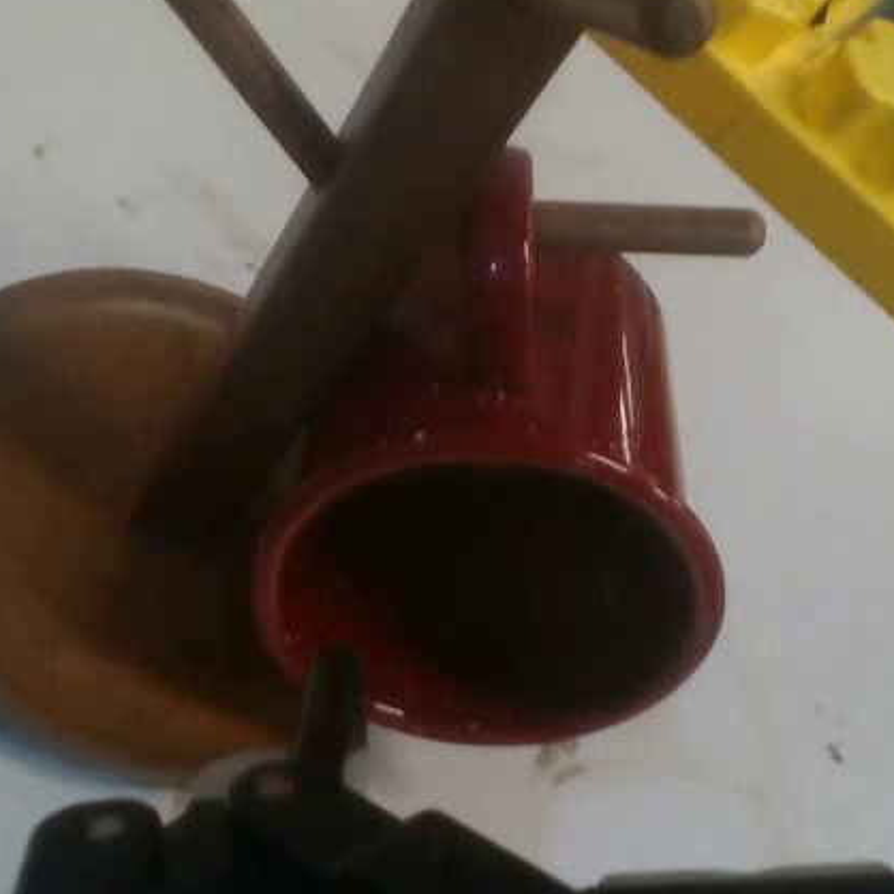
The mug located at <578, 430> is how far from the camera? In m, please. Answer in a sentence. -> The mug located at <578, 430> sits 0.243m from the camera.
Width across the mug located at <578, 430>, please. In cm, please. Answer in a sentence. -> The mug located at <578, 430> measures 9.1cm across.
